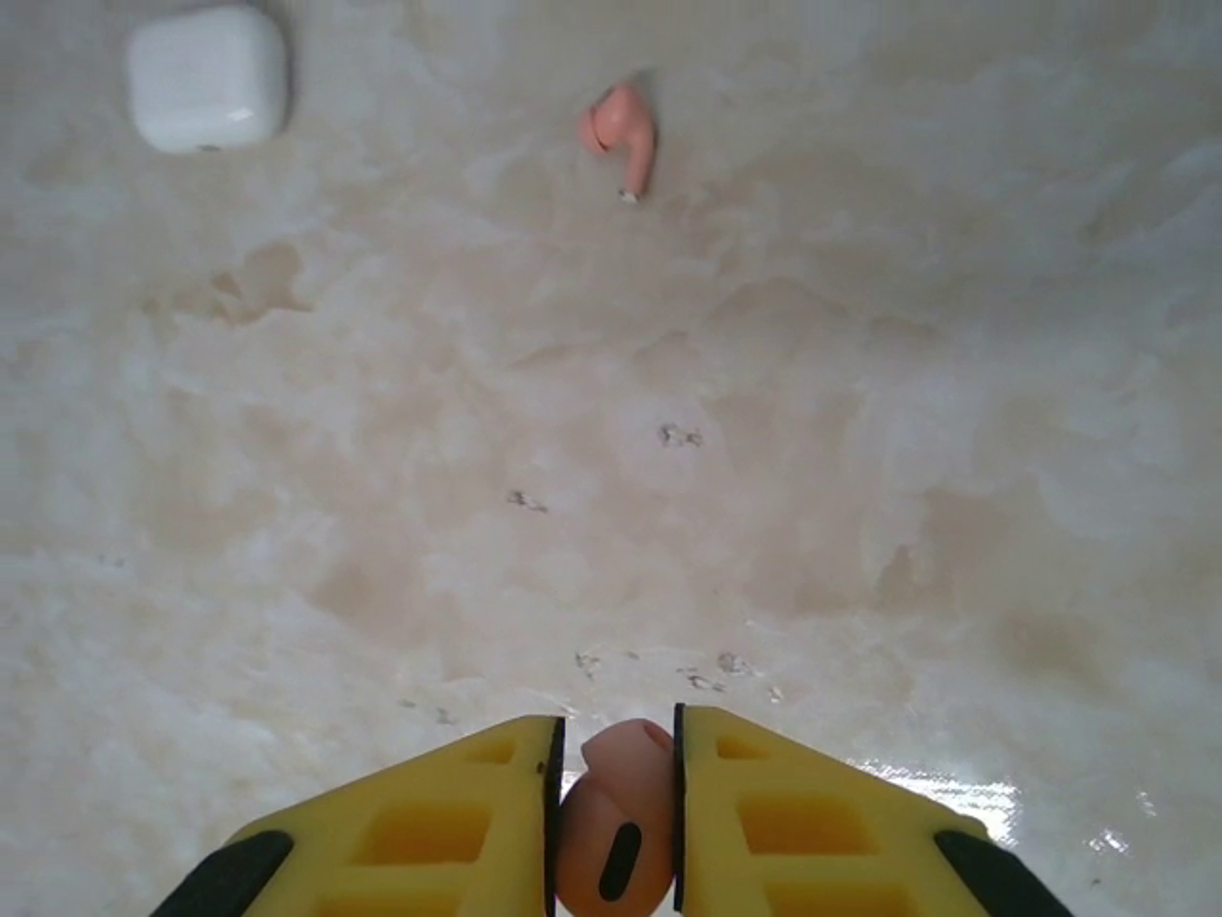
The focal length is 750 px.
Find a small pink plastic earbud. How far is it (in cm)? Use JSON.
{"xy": [617, 119], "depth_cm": 21.5}
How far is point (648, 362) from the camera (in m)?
0.229
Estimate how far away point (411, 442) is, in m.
0.255
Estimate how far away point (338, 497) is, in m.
0.264
